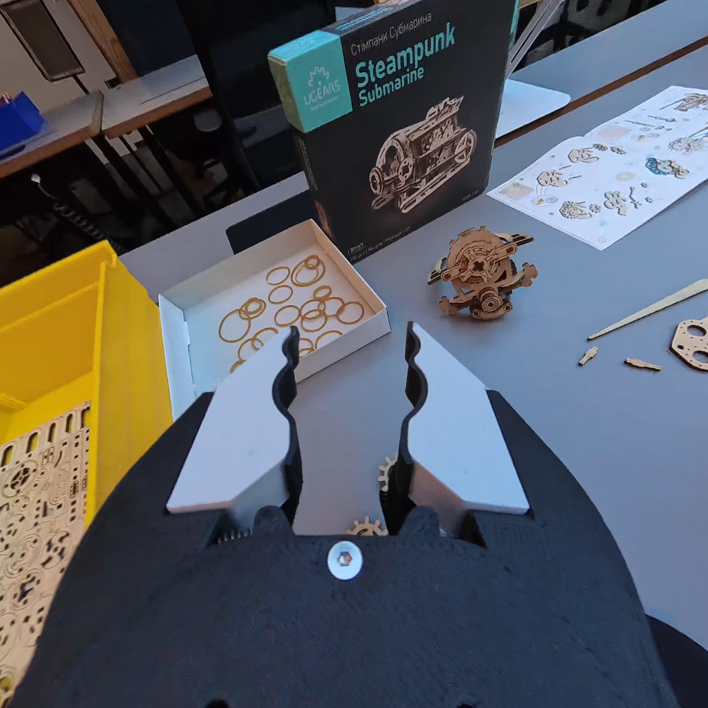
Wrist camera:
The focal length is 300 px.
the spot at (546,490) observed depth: 6.4 centimeters
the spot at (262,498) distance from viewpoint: 6.8 centimeters
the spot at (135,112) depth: 114.2 centimeters
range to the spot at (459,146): 28.7 centimeters
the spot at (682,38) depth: 44.8 centimeters
